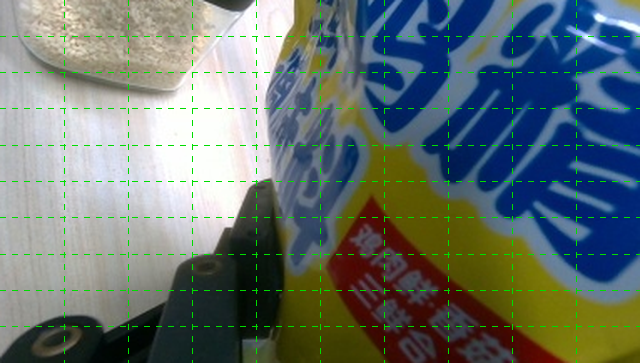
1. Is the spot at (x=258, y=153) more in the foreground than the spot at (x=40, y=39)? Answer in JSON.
{"value": false}
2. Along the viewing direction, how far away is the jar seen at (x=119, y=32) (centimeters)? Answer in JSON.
{"value_cm": 14.1}
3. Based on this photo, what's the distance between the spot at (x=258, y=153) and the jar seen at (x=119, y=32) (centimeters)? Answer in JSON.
{"value_cm": 9.6}
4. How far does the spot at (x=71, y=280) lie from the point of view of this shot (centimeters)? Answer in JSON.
{"value_cm": 12.9}
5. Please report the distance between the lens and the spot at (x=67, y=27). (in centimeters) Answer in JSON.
{"value_cm": 13.7}
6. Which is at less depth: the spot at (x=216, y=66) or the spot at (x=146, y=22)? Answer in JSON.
{"value": "spot at (x=146, y=22)"}
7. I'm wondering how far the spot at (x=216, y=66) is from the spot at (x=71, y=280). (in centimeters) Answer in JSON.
{"value_cm": 14.1}
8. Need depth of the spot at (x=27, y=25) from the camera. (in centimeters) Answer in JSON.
{"value_cm": 13.9}
